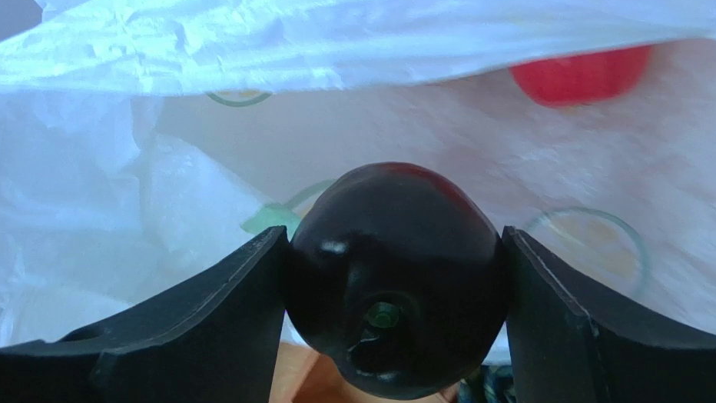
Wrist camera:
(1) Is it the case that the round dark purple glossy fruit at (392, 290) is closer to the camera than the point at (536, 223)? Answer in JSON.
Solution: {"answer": true}
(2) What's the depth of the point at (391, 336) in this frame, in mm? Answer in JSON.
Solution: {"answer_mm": 118}
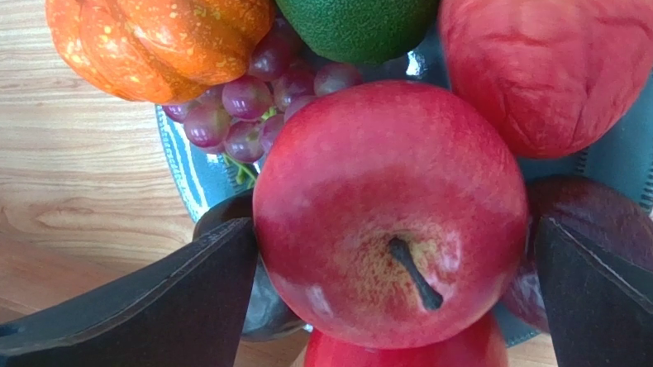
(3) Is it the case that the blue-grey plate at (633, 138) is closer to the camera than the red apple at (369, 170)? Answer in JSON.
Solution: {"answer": false}
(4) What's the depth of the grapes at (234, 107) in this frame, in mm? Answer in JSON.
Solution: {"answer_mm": 211}
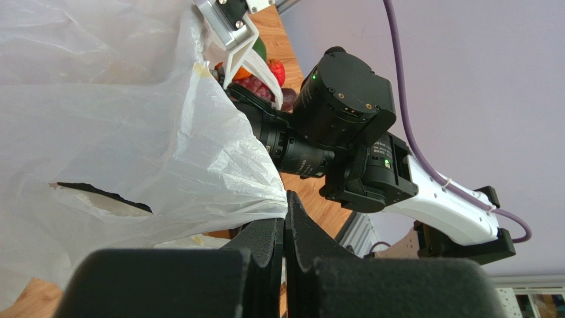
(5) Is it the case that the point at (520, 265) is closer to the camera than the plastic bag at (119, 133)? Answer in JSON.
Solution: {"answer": false}
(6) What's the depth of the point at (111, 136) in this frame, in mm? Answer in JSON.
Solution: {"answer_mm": 145}
